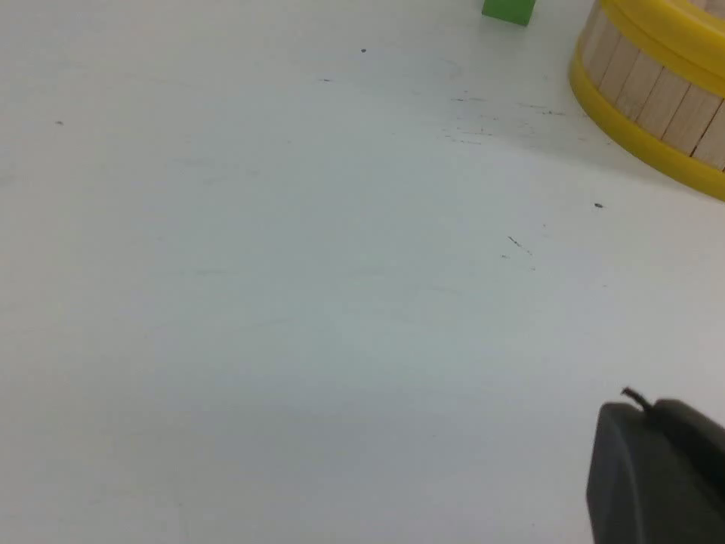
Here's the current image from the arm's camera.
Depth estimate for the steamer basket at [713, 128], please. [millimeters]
347 millimeters
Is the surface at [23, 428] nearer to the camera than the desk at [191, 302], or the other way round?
the surface at [23, 428]
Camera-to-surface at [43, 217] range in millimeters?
281 millimeters
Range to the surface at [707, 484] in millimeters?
90 millimeters
